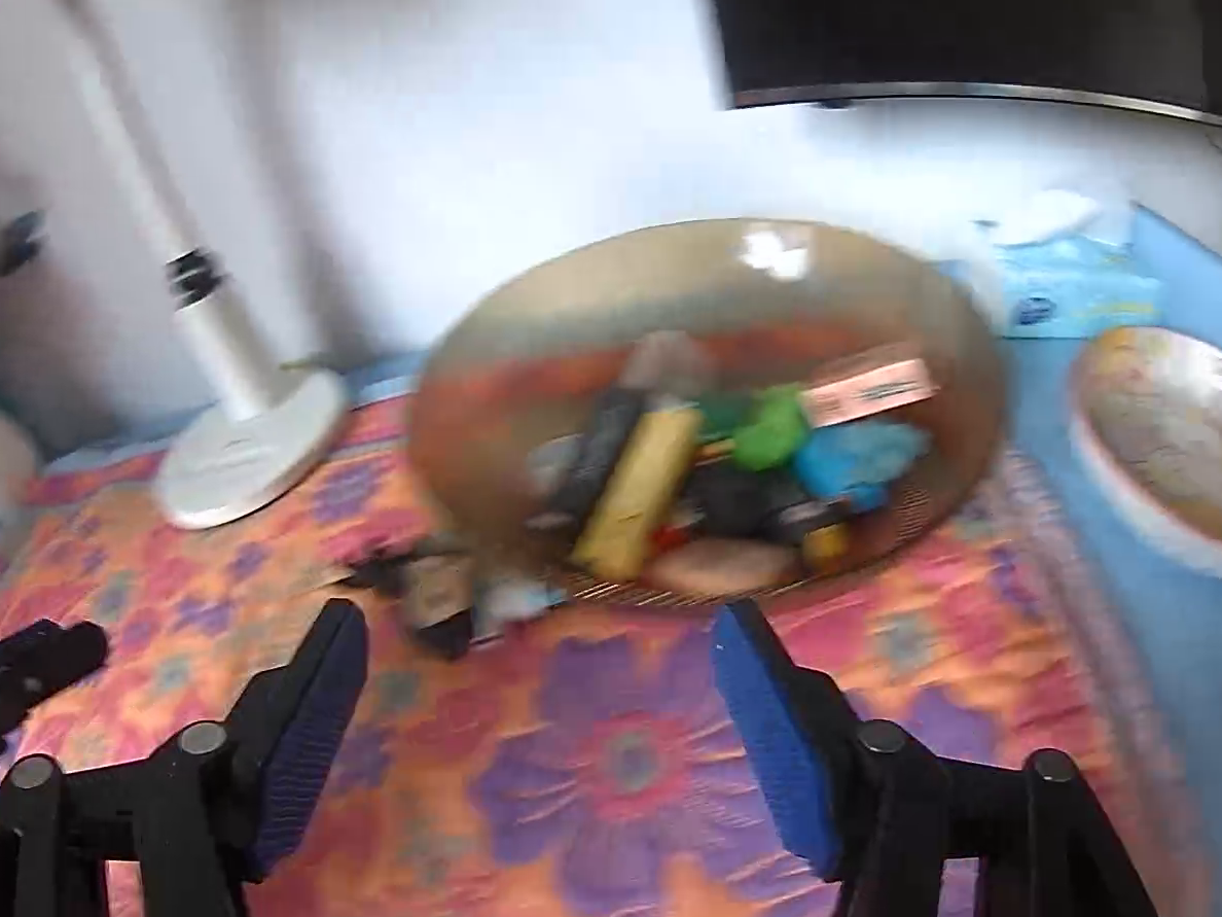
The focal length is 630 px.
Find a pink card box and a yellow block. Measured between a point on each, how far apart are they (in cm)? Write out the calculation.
Pink card box: at (872, 380), depth ≈ 25.2 cm
Yellow block: at (636, 488), depth ≈ 25.8 cm
Gap in the image plane ≈ 11.8 cm
Depth gap = 25.8 − 25.2 = 0.6 cm
Total distance = √(gap in the image plane² + depth gap²) = √(11.8² + 0.6²) = 11.8 cm
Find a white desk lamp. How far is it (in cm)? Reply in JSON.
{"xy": [250, 452], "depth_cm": 40.7}
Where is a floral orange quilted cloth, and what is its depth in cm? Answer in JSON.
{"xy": [610, 755], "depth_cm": 20.7}
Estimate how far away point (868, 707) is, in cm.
18.9
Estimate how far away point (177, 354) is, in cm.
51.4
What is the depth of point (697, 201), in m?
0.413
